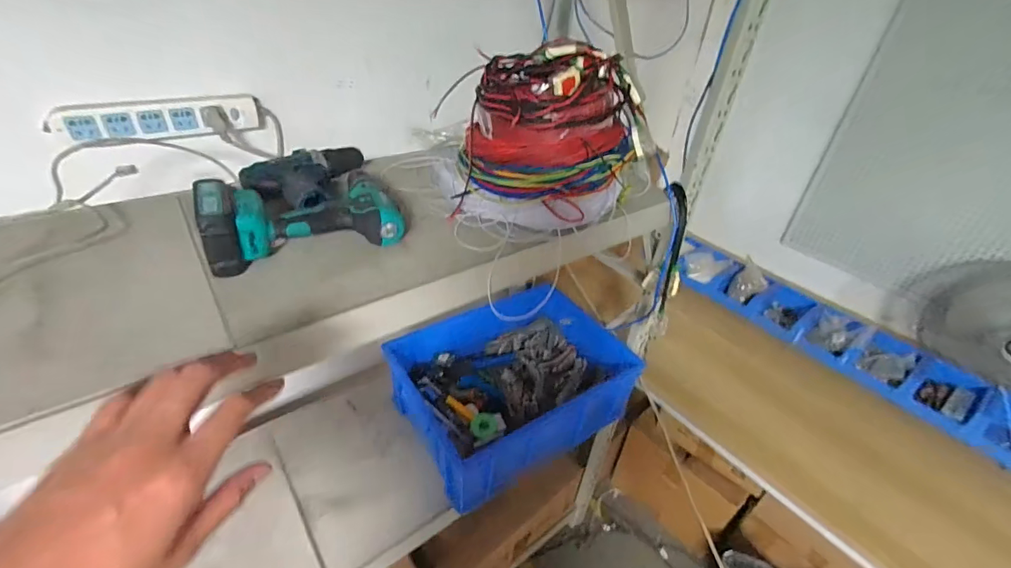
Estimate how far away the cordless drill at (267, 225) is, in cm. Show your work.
Edges: (198, 232), (392, 193)
Real size ≈ 24.8 cm
Apparent size = sqrt((392 - 198)^2 + (232 - 193)^2) = 198 px
Focal length ≈ 440 px
Depth = focal length * real size / apparent size = 440 * 24.8 / 198 = 55.1 cm
